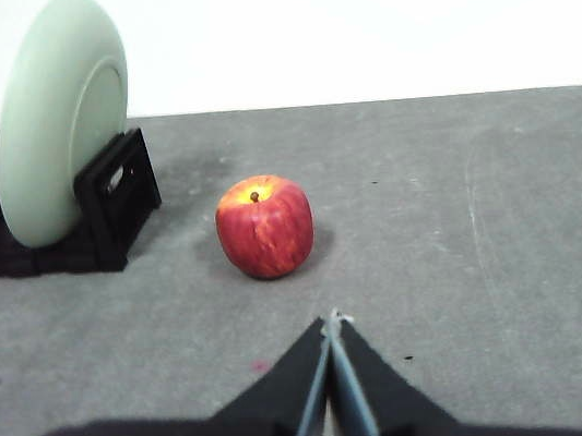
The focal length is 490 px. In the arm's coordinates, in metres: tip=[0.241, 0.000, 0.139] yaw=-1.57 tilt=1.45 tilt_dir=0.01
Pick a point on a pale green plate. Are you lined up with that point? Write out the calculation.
Pale green plate: pixel (60, 114)
Spot straight below the gripper: below the image
Error right in the image ~ -0.179 m
Error up in the image ~ 0.226 m
Image right, in the arm's axes = (cos(yaw), sin(yaw)) = (cos(-1.57), sin(-1.57)) = (0.001, -1.000)
Image up, in the arm's axes = (-sin(yaw), cos(yaw)) = (1.000, 0.001)
Move = error right * image right + error up * image up = -0.179 * (0.001, -1.000) + 0.226 * (1.000, 0.001) = (0.226, 0.179) m
New position = tip + move = (0.241, 0.000) + (0.226, 0.179) = (0.467, 0.179) m
Length of the move = sqrt(0.226**2 + 0.179**2) = 0.288 m
Lined up (within 0.02 m)? 0.288 >= 0.02, so no
